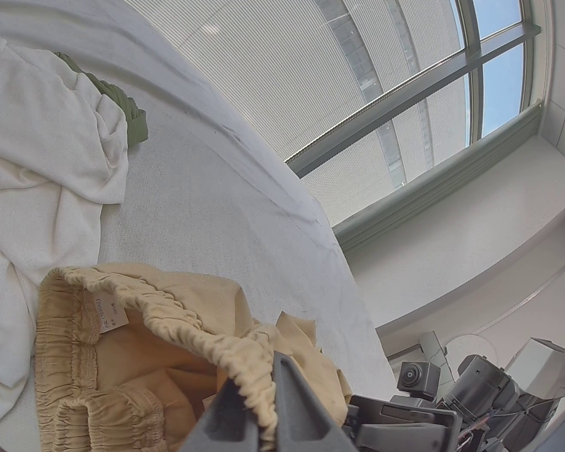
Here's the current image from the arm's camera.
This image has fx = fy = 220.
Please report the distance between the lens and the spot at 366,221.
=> It's about 1.869 meters away.
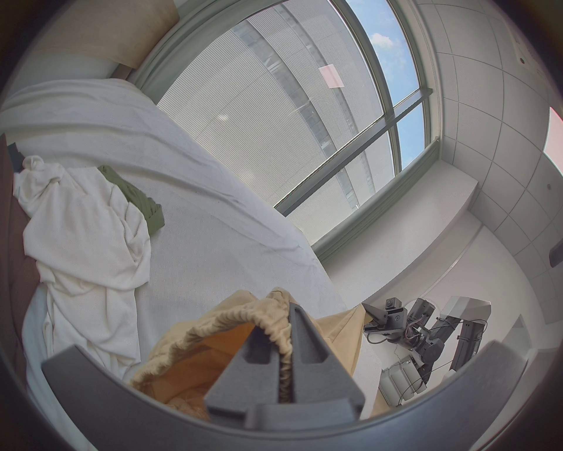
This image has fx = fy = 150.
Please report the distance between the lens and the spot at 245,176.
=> It's about 1.228 meters away.
